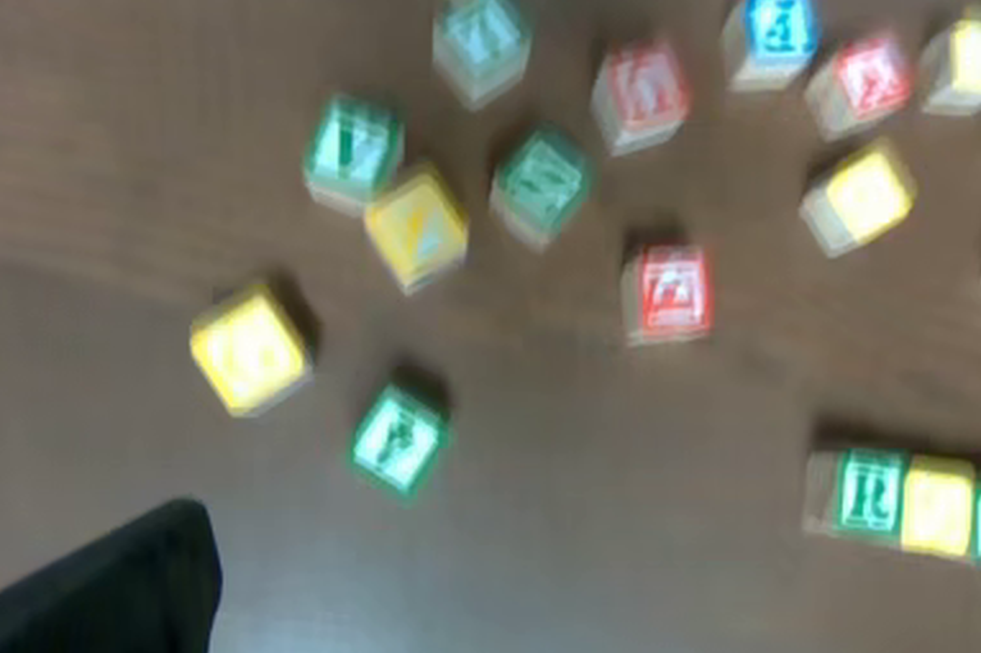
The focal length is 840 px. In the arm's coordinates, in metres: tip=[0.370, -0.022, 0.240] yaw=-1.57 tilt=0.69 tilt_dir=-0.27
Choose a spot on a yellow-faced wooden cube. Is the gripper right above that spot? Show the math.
Yellow-faced wooden cube: at (411, 218)
Spot straight below the gripper: (468, 459)
Gap right in the picture ≈ -0.028 m
Gap up in the picture ≈ 0.091 m
Picture right, in the arm's axes = (cos(yaw), sin(yaw)) = (cos(-1.57), sin(-1.57)) = (0.001, -1.000)
Picture up, in the arm's axes = (-sin(yaw), cos(yaw)) = (1.000, 0.001)
Move = gap right × picture right + gap up × picture up = -0.028 × (0.001, -1.000) + 0.091 × (1.000, 0.001) = (0.091, 0.028) m
Target = tip + move = (0.370, -0.022) + (0.091, 0.028) = (0.461, 0.006) m
Distance to move = √(0.091² + 0.028²) = 0.095 m
Lined up (within 0.02 m)? 0.095 ≥ 0.02, so no
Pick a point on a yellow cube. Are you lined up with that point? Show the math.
Yellow cube: at (252, 357)
Spot straight below the gripper: (468, 459)
Gap right in the picture ≈ -0.080 m
Gap up in the picture ≈ 0.036 m
Picture right, in the arm's axes = (cos(yaw), sin(yaw)) = (cos(-1.57), sin(-1.57)) = (0.001, -1.000)
Picture up, in the arm's axes = (-sin(yaw), cos(yaw)) = (1.000, 0.001)
Move = gap right × picture right + gap up × picture up = -0.080 × (0.001, -1.000) + 0.036 × (1.000, 0.001) = (0.036, 0.080) m
Target = tip + move = (0.370, -0.022) + (0.036, 0.080) = (0.406, 0.058) m
Distance to move = √(0.036² + 0.080²) = 0.088 m
Lined up (within 0.02 m)? 0.088 ≥ 0.02, so no
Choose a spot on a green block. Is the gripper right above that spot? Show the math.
Green block: at (400, 441)
Spot straight below the gripper: (468, 459)
Gap right in the picture ≈ -0.026 m
Gap up in the picture ≈ 0.007 m
Picture right, in the arm's axes = (cos(yaw), sin(yaw)) = (cos(-1.57), sin(-1.57)) = (0.001, -1.000)
Picture up, in the arm's axes = (-sin(yaw), cos(yaw)) = (1.000, 0.001)
Move = gap right × picture right + gap up × picture up = -0.026 × (0.001, -1.000) + 0.007 × (1.000, 0.001) = (0.007, 0.026) m
Target = tip + move = (0.370, -0.022) + (0.007, 0.026) = (0.377, 0.004) m
Distance to move = √(0.007² + 0.026²) = 0.027 m
Lined up (within 0.02 m)? 0.027 ≥ 0.02, so no
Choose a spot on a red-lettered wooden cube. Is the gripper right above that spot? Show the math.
Red-lettered wooden cube: at (861, 83)
Spot straight below the gripper: (468, 459)
Gap right in the picture ≈ 0.165 m
Gap up in the picture ≈ 0.166 m
Picture right, in the arm's axes = (cos(yaw), sin(yaw)) = (cos(-1.57), sin(-1.57)) = (0.001, -1.000)
Picture up, in the arm's axes = (-sin(yaw), cos(yaw)) = (1.000, 0.001)
Move = gap right × picture right + gap up × picture up = 0.165 × (0.001, -1.000) + 0.166 × (1.000, 0.001) = (0.166, -0.165) m
Target = tip + move = (0.370, -0.022) + (0.166, -0.165) = (0.536, -0.187) m
Distance to move = √(0.166² + (-0.165)²) = 0.234 m
Lined up (within 0.02 m)? 0.234 ≥ 0.02, so no
